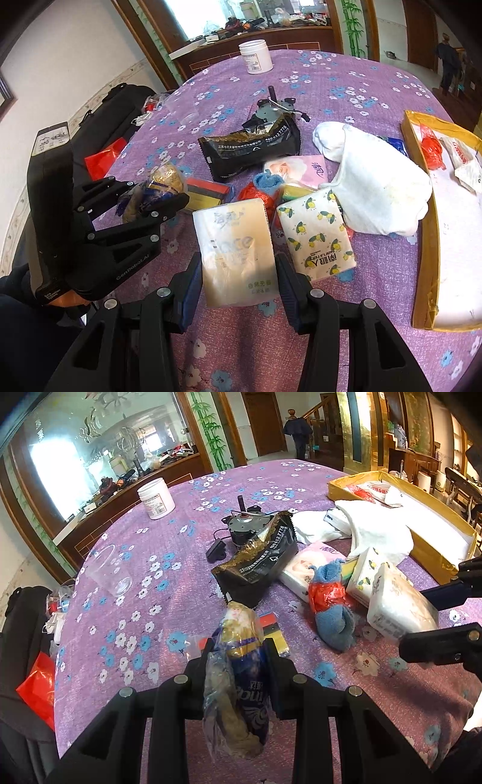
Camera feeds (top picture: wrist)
### Which is farther away in this picture, the black foil packet at (250,150) or the white tissue pack at (238,250)?
The black foil packet.

### depth of the white jar at (256,55)
Report lengths in cm.
40.6 centimetres.

### Estimate how far from the lens pixel (337,174) is. Report lengths in cm.
16.2 centimetres.

